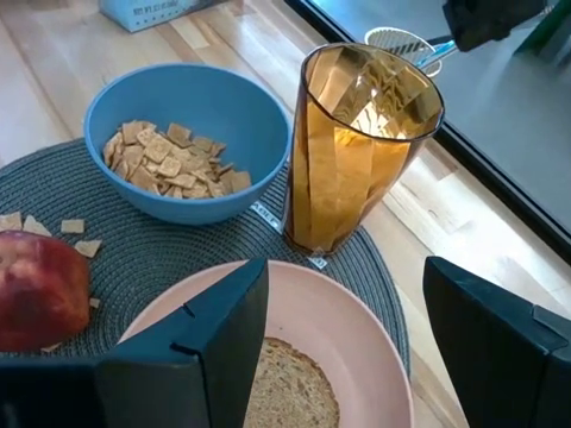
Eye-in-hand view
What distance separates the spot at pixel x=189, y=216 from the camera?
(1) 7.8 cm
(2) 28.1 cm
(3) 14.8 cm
(2) 28.1 cm

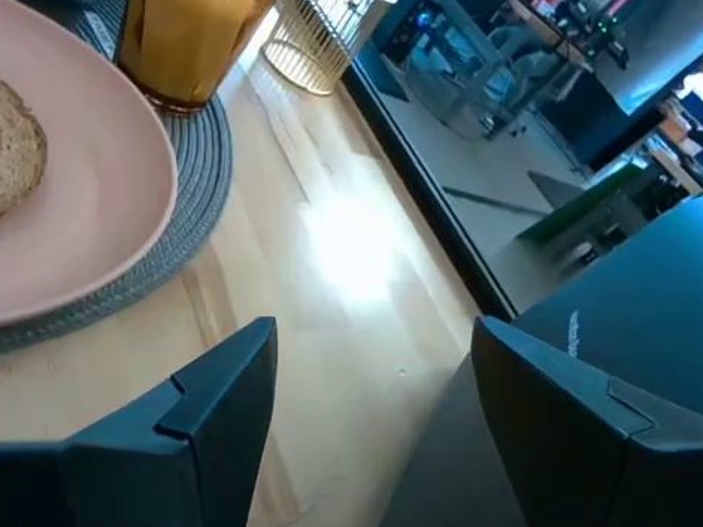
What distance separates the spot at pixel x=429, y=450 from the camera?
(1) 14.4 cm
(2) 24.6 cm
(2) 24.6 cm

